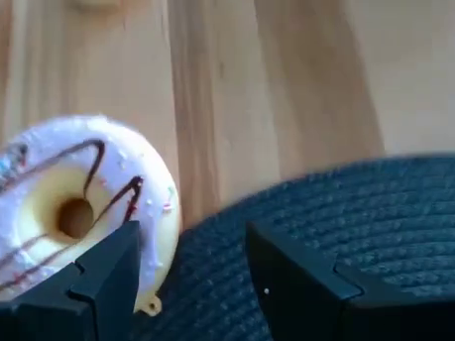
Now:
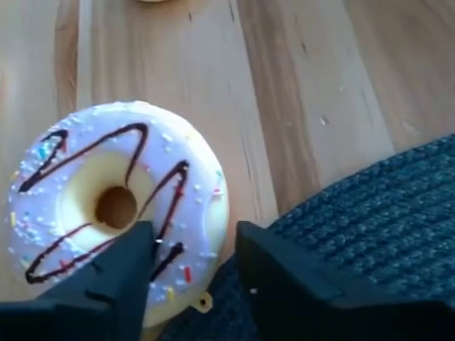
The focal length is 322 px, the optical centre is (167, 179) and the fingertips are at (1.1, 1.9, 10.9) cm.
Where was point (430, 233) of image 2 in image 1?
[317, 244]
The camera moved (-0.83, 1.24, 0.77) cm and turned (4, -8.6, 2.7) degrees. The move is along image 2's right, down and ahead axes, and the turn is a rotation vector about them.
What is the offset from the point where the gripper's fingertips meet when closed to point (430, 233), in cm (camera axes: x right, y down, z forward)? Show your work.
Same point in image 1: (317, 244)
Lens distortion: small
With the camera's turn undone = (317, 244) rotated by (-4, 8.6, -2.7) degrees = (388, 266)
Shift in x = 388 - 430 = -42 px
Pixels from centre = 388 - 167 = 221 px
Depth = (focal length * move right - pixels from centre * move ahead) / shift = (322 * (-0.83) - 221 * 0.77) / (-42) = (-267.26 - 170.17) / (-42) = -437.43 / (-42) = 10.4 cm
Right of the camera = (x - centre x) * depth / focal length = (430 - 167) * 10.4 / 322 = 8.5 cm
Down from the camera = (y - centre y) * depth / focal length = (233 - 179) * 10.4 / 322 = 1.7 cm
Offset = (right, down, depth) - fingertips = (8.5, 1.7, 10.4) - (1.1, 1.9, 10.9) = (7.4, -0.2, -0.5) cm
If I closed now, would that point be between the fingertips? no
